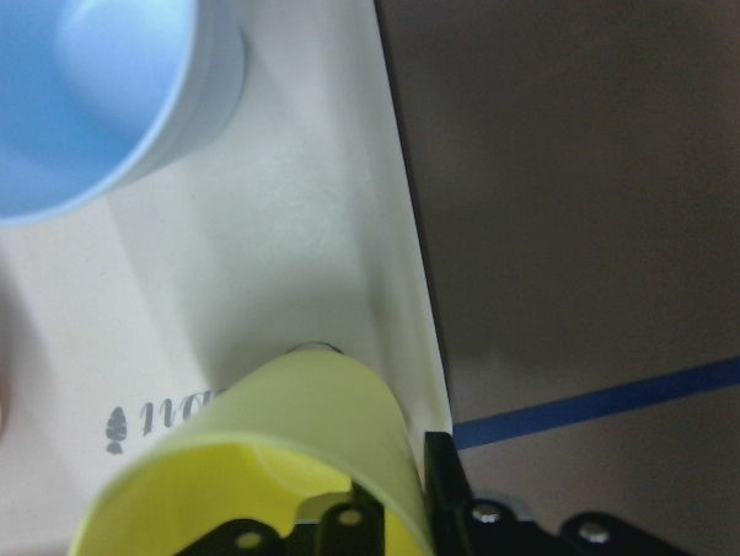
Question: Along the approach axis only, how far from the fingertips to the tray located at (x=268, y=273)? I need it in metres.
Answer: 0.030 m

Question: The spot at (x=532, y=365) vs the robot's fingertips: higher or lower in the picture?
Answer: Higher

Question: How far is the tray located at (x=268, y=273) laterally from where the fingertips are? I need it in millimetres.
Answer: Left: 42 mm

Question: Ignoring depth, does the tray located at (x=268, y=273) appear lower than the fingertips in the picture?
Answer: No

